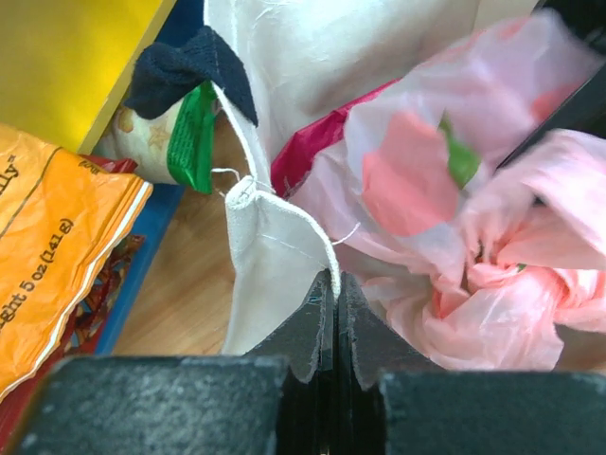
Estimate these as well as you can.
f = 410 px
Question: The surface at 503,31 further away than the surface at 6,329? Reply YES or NO.
Answer: NO

Question: The surface at 217,207 vs the surface at 44,161: is the first one farther from the camera? Reply YES or NO.
Answer: YES

Question: If I'm looking through this camera, how far away is the surface at 520,315 in mm? Just the number.
Answer: 168

